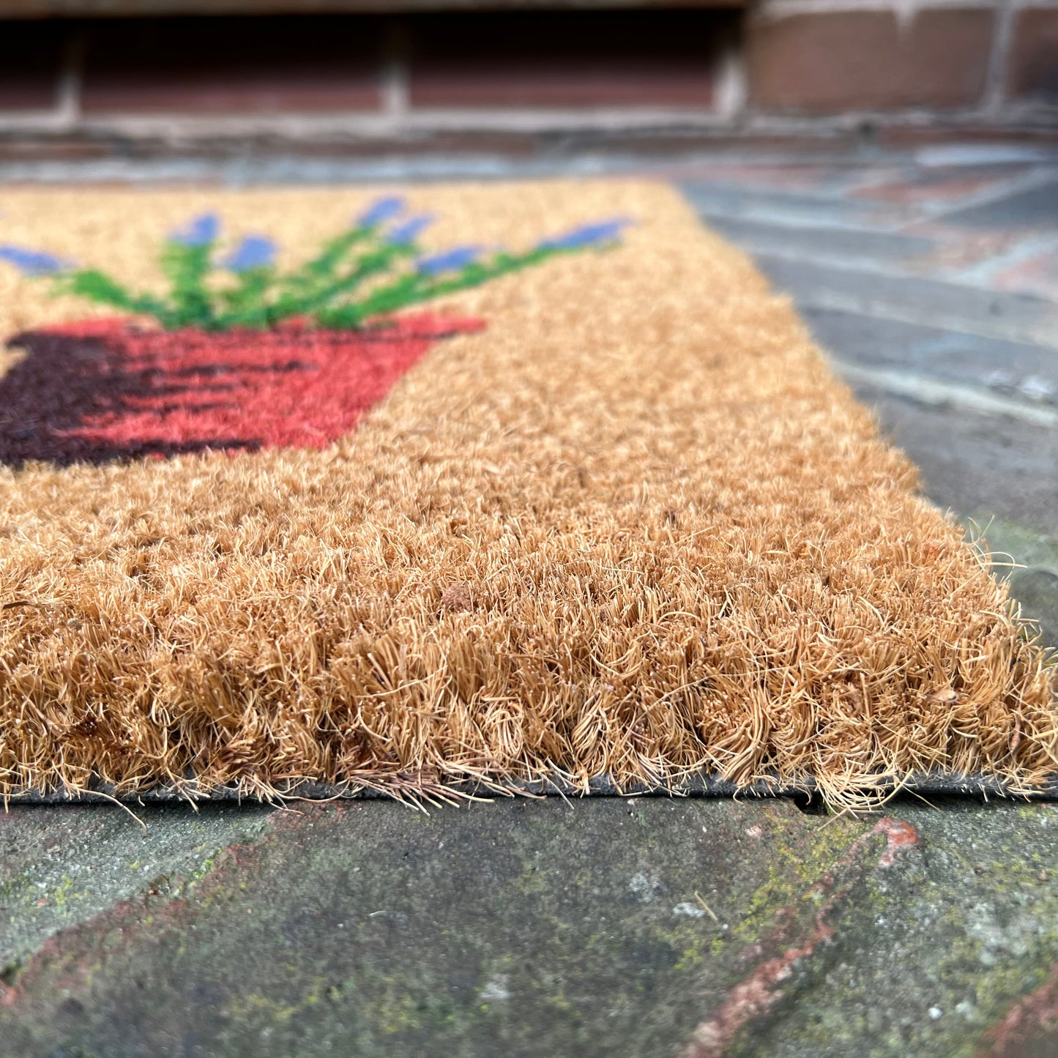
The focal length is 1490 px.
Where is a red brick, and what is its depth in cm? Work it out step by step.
Position in the image: (867, 59)
Edge pixels: (749, 66), (988, 53)
Size in pixels = √((988 - 749)² + (66 - 53)²) = 239 px
Physical size ≈ 20.5 cm
Distance = focal length × physical size / size in pixels = 1490 × 20.5 / 239 = 127.8 cm
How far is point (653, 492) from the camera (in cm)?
66.2
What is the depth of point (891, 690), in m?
0.59
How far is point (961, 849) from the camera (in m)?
0.57
